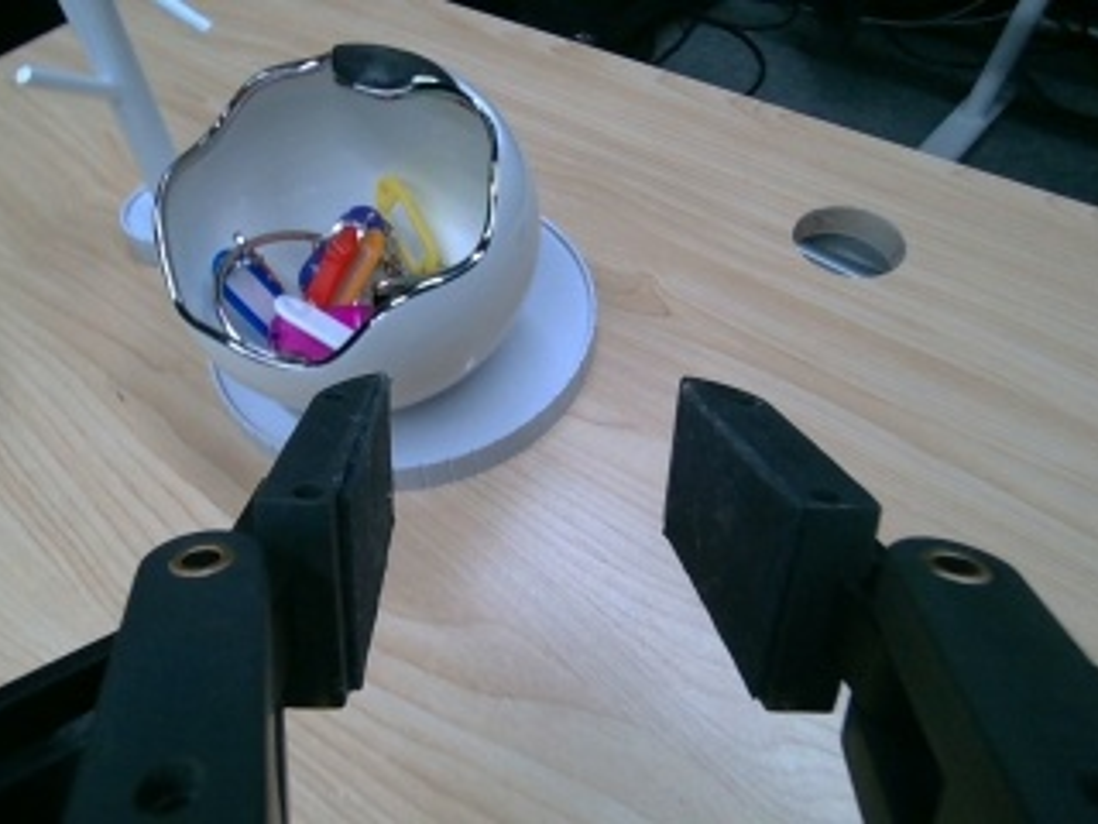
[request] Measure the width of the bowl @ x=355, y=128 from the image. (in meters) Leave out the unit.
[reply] 0.13
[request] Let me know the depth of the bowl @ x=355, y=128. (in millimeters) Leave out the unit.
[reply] 306
